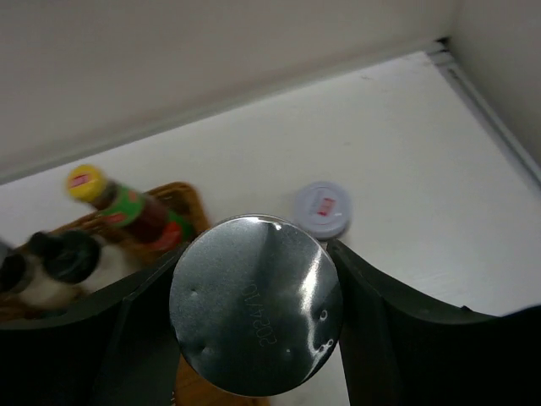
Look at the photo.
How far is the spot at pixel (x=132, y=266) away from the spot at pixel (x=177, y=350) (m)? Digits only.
0.327
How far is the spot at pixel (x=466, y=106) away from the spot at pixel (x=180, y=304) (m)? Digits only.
0.535
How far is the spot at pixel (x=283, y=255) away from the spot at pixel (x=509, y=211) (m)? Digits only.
0.420
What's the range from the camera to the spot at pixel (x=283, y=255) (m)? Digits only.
0.104
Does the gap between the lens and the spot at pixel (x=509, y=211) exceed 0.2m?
Yes.
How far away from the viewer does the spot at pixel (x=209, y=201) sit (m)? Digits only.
0.487
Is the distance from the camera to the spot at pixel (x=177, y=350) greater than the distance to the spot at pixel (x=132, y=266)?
No.
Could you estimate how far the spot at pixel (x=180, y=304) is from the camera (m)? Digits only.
0.101
